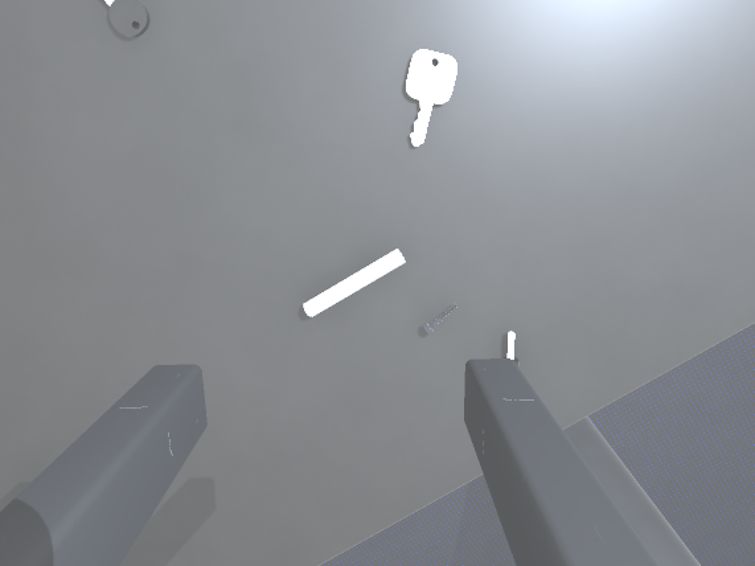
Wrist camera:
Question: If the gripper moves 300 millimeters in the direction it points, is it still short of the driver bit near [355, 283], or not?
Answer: No.

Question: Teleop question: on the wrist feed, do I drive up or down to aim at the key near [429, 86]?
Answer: Up.

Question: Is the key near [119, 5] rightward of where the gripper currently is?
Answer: No.

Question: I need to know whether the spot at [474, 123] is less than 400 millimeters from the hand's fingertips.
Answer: Yes.

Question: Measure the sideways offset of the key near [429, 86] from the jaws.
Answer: 40 millimeters right.

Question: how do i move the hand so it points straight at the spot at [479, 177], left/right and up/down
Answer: 70 millimeters right, 47 millimeters up.

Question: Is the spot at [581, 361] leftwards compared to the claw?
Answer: No.

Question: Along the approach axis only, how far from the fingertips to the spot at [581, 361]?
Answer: Around 182 millimeters.

